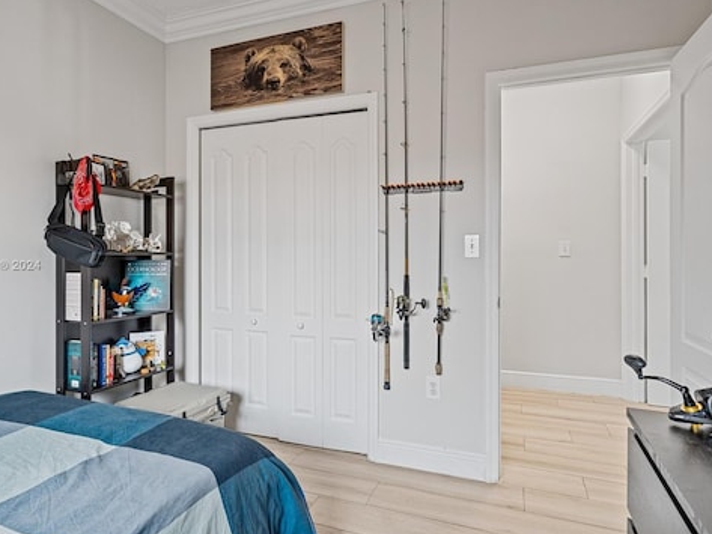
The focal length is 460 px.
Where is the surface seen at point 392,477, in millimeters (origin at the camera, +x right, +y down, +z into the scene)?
(186, 1118, 2468)

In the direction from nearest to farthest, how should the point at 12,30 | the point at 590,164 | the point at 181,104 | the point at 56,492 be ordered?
the point at 56,492 < the point at 12,30 < the point at 181,104 < the point at 590,164

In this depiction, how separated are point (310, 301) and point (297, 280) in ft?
0.52

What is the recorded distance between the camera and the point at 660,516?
988mm

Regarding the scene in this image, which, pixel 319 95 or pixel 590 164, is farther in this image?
pixel 590 164

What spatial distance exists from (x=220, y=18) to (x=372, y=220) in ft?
5.45

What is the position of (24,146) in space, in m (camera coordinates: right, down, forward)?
(-1.65, -0.60, 2.20)

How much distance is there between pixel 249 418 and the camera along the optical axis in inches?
118

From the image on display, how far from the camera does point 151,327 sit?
2.93m

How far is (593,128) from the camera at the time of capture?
13.1 feet

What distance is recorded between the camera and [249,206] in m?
2.97

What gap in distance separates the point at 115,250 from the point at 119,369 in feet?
2.15

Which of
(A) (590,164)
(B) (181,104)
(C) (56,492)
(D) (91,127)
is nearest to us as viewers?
(C) (56,492)

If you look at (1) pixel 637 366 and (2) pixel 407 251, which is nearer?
(1) pixel 637 366

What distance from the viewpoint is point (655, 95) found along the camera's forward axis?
3.10 metres

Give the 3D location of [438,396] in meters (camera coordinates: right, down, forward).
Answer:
(0.45, 0.71, 2.56)

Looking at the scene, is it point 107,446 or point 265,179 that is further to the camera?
point 265,179

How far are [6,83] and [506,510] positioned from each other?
3.09 meters

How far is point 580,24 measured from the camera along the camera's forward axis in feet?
7.63

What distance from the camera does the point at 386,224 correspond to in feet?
8.68

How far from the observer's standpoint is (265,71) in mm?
2881

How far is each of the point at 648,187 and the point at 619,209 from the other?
273 millimetres

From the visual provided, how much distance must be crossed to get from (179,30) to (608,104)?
11.2ft
